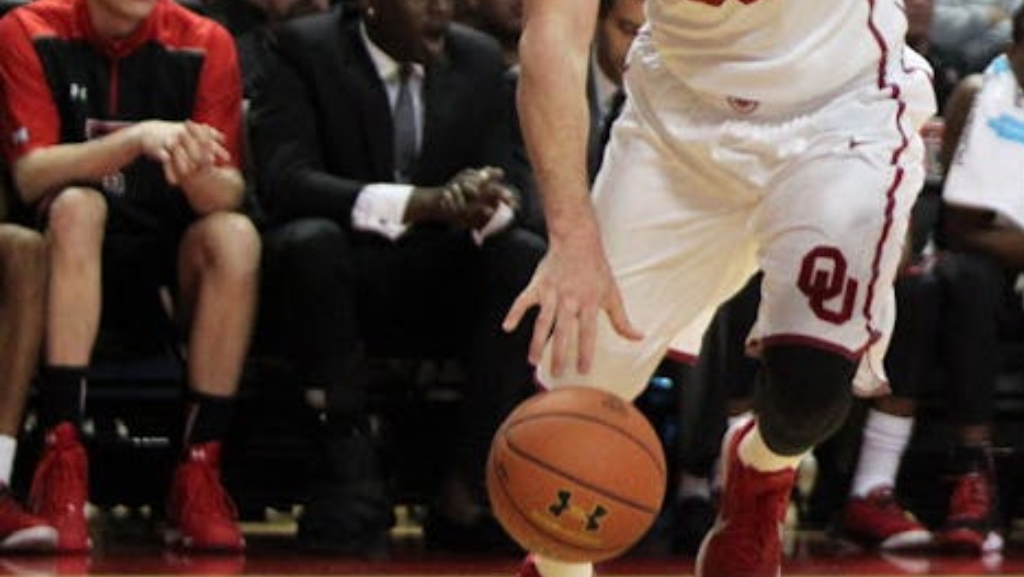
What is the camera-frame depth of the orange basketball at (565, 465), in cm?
1063.1
